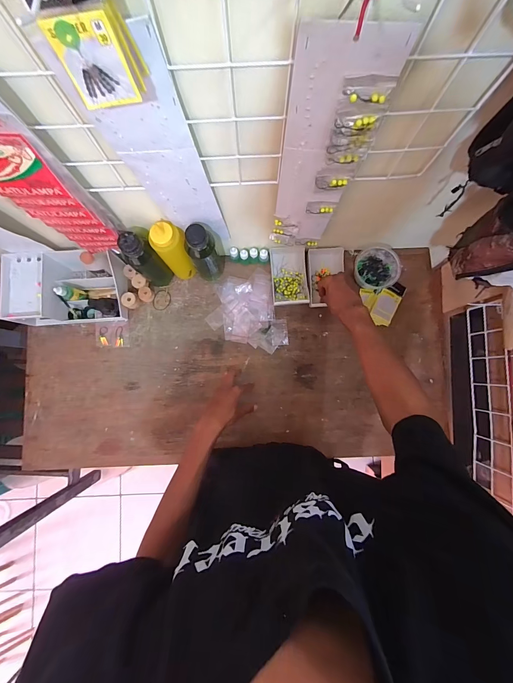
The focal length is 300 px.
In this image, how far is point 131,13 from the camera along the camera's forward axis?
0.24 meters

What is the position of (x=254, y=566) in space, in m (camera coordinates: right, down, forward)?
(-0.002, 0.205, 0.270)

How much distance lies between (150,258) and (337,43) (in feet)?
1.70

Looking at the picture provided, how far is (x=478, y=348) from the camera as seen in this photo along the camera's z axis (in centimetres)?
67.3

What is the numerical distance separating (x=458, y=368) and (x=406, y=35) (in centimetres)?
69.9

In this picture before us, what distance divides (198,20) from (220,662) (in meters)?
0.48

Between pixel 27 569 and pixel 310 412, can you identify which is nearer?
pixel 310 412

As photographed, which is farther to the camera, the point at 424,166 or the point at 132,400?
the point at 132,400

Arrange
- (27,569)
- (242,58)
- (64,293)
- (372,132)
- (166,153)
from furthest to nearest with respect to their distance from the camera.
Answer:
1. (27,569)
2. (64,293)
3. (166,153)
4. (372,132)
5. (242,58)

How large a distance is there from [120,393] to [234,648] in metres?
0.59

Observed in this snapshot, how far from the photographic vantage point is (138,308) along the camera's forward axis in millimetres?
715

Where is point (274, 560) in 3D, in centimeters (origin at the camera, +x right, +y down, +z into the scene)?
(1.6, 19.6, 26.4)

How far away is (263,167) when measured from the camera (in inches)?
16.73

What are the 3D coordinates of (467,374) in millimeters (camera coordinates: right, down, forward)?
(503, 79, 703)

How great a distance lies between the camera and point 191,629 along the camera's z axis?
0.733 feet

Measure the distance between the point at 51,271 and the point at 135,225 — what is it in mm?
244

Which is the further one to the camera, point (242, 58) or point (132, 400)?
point (132, 400)

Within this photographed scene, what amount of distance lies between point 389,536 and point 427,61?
1.514 ft

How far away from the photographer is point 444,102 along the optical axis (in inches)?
13.76

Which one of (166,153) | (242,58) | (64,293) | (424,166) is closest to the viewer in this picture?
(242,58)

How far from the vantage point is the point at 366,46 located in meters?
0.25

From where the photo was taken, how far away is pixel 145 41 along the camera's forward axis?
25.0cm

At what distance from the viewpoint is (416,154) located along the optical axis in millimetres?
408
